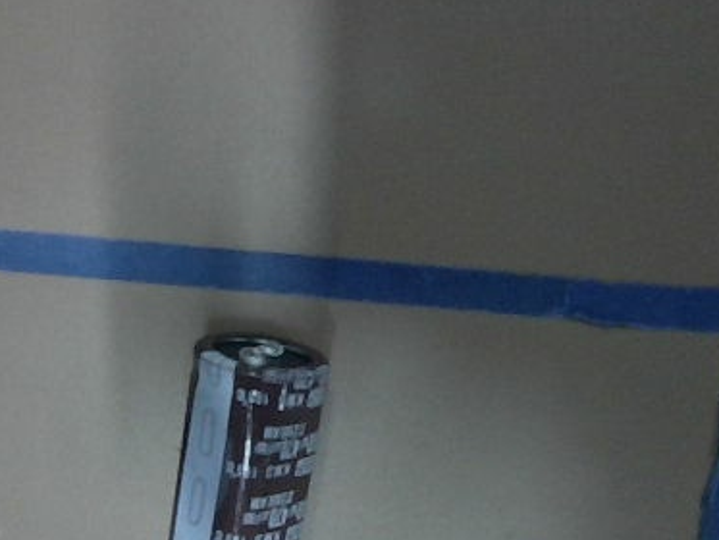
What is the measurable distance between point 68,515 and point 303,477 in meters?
0.070

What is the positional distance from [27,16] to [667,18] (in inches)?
5.48

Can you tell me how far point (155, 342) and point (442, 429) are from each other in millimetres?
72

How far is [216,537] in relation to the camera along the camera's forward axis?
187 millimetres

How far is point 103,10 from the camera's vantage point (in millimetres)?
201

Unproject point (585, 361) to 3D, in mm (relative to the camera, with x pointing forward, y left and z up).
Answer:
(206, -52, -21)

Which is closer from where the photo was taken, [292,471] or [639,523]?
[292,471]

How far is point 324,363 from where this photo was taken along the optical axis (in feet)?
0.648

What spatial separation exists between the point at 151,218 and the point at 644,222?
4.40 inches

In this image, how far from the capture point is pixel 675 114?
0.197 meters

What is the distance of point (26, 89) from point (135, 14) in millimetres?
31

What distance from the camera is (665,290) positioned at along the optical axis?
0.665 feet

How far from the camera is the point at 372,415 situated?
21.2 cm

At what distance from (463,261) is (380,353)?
29mm

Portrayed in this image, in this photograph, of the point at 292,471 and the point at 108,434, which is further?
the point at 108,434

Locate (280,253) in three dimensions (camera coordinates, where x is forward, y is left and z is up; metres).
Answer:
(0.207, 0.018, 0.004)

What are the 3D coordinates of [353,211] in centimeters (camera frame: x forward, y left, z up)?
(20.5, 0.1, 1.3)

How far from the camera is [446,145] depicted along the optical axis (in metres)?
0.201

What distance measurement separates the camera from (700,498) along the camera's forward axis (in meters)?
0.210

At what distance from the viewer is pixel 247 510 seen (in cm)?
18.6
